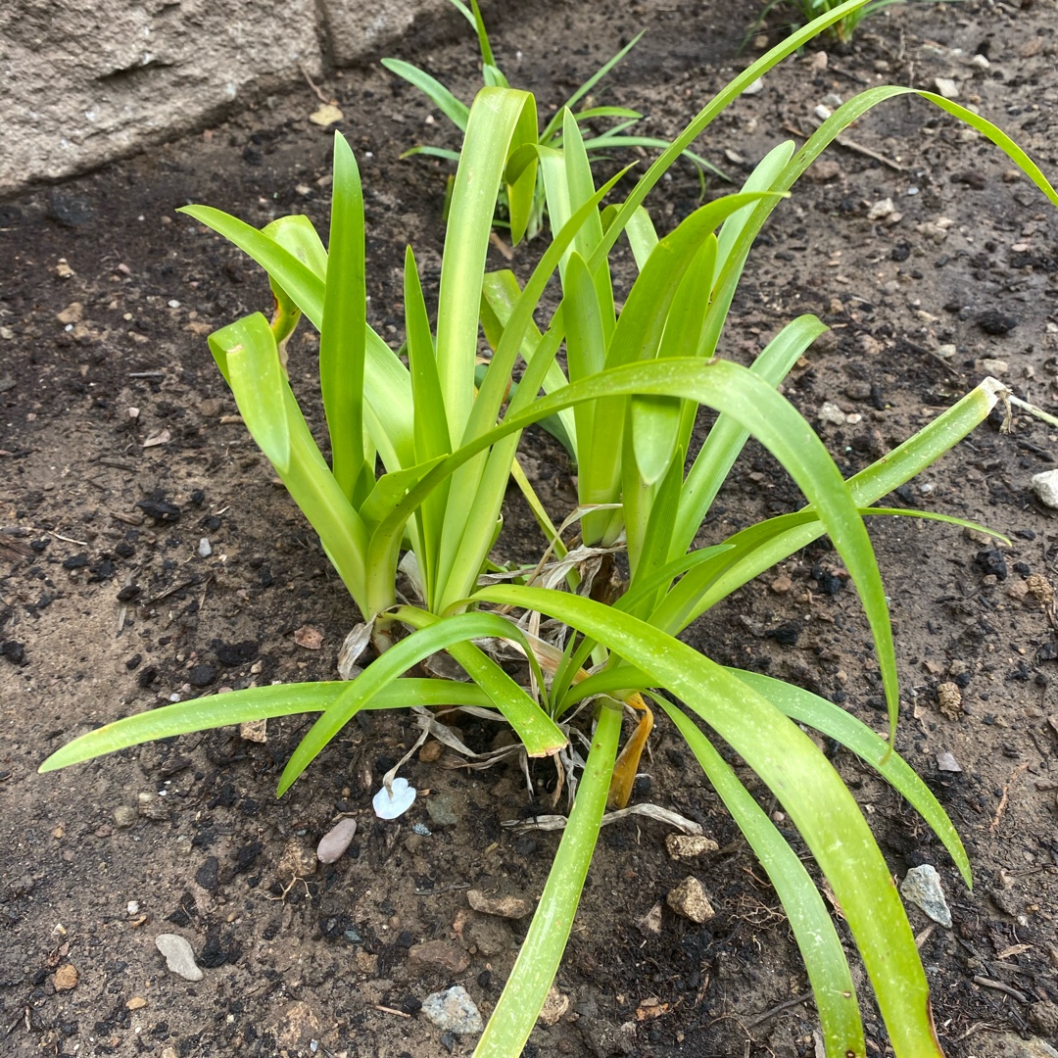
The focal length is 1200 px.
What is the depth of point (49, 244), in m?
0.919
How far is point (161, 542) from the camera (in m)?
0.764
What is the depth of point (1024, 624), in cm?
77.1
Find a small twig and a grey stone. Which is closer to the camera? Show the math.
Small twig: pixel (1005, 796), depth ≈ 69.4 cm
Grey stone: pixel (453, 1012), depth ≈ 60.1 cm
Depths: 60.1 < 69.4
Answer: grey stone
